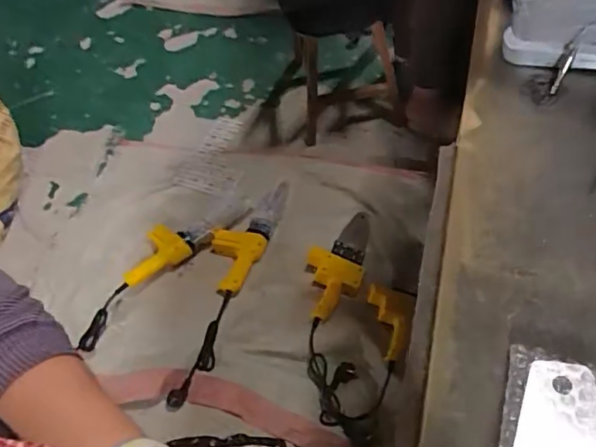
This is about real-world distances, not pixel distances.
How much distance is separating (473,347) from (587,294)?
0.069 metres

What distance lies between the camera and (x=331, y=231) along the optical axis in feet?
4.140

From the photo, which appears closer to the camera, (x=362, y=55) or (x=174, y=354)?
(x=174, y=354)

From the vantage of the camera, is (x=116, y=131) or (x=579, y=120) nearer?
(x=579, y=120)

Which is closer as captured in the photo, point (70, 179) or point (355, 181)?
point (355, 181)

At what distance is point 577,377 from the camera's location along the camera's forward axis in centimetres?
22.3

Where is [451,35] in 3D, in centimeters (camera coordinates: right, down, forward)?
(38.8, -46.8, 126.7)

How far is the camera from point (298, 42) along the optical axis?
1.595 meters

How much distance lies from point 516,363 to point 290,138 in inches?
52.61

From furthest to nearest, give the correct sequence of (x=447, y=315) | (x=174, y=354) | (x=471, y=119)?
(x=174, y=354) → (x=471, y=119) → (x=447, y=315)

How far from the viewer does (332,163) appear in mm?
1309

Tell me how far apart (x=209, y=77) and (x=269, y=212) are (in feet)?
1.793

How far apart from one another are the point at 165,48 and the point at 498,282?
1.644 metres

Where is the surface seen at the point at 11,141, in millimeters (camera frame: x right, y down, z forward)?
(-685, -195, 1410)

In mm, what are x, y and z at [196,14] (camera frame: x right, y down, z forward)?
(-303, -658, 1740)

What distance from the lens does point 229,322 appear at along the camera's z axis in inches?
45.75

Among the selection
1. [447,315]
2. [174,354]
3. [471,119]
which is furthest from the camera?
[174,354]

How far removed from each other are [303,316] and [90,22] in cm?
129.8

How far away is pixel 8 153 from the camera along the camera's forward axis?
55.22 inches

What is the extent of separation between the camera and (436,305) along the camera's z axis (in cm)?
27.2

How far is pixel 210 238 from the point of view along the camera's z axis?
4.078ft

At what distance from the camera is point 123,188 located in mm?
1444

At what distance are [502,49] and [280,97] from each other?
45.90 inches
